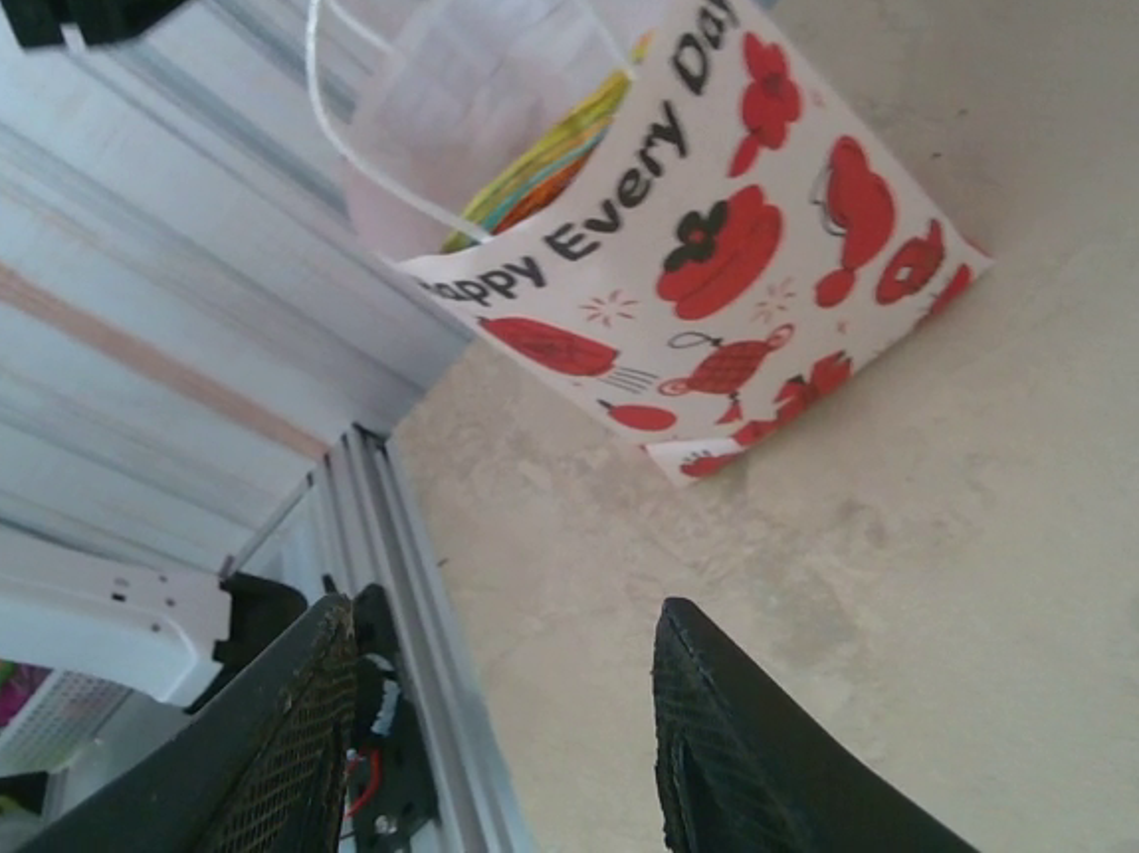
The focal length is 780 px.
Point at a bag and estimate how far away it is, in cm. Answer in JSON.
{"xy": [739, 248], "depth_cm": 29.7}
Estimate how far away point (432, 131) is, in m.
0.423
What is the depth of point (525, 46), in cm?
42.4
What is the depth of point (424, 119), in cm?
42.1
